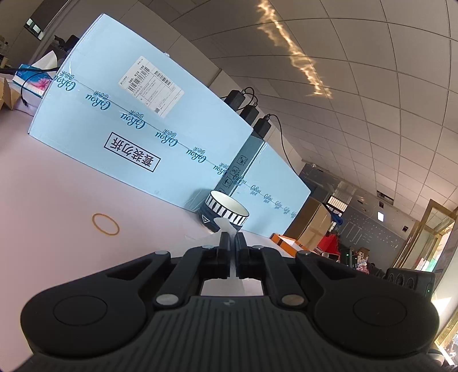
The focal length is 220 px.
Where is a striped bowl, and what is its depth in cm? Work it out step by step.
Position in the image: (218, 204)
Endpoints: (204, 202), (241, 227)
Span in pixels = sqrt((241 - 204)^2 + (227 - 202)^2) = 45 px
Actual span ≈ 10.7 cm
Depth = focal length * actual span / span in pixels = 220 * 10.7 / 45 = 52.3 cm
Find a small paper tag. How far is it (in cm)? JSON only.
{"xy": [145, 81], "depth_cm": 37.6}
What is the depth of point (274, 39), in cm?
233.0
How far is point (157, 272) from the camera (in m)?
0.08
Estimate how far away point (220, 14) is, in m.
2.33
